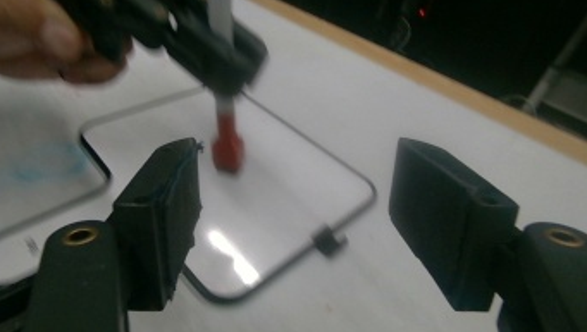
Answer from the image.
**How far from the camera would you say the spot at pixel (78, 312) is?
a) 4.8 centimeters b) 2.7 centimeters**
a

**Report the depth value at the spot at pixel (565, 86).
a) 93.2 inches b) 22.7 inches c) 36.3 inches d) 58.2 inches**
d

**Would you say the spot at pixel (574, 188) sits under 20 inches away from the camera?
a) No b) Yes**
b

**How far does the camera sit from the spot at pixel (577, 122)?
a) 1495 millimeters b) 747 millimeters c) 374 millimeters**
a

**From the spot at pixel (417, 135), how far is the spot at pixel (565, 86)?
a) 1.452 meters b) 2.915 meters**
a

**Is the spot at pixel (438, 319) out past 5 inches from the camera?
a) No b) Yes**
b

